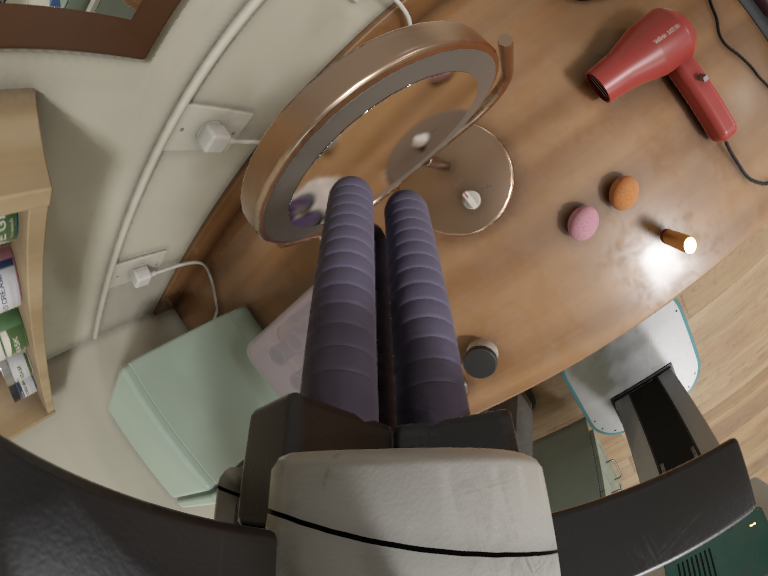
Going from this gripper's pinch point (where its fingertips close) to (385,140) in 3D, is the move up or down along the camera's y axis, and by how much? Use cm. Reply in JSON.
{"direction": "up", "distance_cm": 5.0}

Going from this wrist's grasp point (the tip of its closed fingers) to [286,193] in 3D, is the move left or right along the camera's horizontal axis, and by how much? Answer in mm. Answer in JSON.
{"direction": "left", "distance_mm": 44}

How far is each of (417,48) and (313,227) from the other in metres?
0.16

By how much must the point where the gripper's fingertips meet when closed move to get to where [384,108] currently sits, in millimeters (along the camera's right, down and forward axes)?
(4, -49, 4)

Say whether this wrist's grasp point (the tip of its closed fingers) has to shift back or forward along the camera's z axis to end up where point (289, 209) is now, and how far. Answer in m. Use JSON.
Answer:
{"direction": "forward", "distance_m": 0.043}

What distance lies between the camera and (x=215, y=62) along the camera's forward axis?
0.830 ft

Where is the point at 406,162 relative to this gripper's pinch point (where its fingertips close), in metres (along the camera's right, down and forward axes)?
(0.021, -0.063, 0.112)

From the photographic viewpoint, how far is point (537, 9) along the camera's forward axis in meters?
0.32

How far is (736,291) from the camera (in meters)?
0.89

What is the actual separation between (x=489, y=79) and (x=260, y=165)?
0.15 meters

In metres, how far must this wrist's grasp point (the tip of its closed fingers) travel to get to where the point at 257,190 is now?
0.06

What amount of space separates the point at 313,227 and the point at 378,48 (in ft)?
0.50

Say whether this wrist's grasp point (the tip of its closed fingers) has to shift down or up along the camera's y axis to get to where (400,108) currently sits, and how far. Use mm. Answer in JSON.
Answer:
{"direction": "up", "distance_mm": 55}

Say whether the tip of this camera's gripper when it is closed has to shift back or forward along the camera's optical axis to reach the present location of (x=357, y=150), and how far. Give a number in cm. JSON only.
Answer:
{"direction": "forward", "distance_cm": 3.1}

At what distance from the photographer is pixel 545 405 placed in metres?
1.35

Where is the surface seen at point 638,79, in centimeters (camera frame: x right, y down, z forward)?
(29.8, -24.4, 26.5)

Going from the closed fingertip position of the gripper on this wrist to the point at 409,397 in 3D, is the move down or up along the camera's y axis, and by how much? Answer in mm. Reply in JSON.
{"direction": "down", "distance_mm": 57}

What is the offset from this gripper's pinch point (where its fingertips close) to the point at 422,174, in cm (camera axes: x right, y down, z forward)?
(5.4, -11.4, 28.8)

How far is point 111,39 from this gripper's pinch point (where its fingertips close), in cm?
24.8

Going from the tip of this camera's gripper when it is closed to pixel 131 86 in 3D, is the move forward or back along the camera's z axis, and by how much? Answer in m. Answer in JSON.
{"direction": "forward", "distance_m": 0.074}
